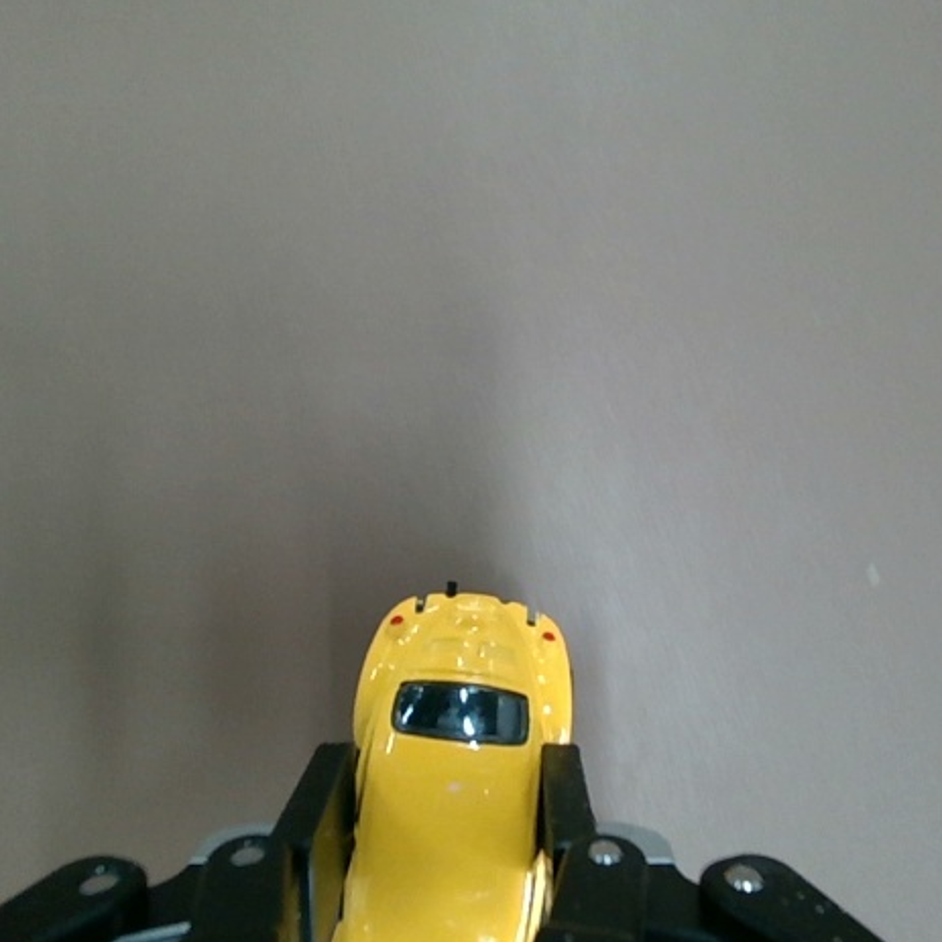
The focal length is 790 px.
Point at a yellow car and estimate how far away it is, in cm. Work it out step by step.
Location: (462, 688)
Edge pixels: (358, 773), (538, 792)
Apparent size = √((538 - 358)² + (792 - 773)²) = 181 px
Real size ≈ 3.4 cm
Distance from the camera = focal length × real size / apparent size = 790 × 3.4 / 181 = 14.8 cm
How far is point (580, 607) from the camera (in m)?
0.206
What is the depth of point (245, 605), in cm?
20.3
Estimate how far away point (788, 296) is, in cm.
20.9
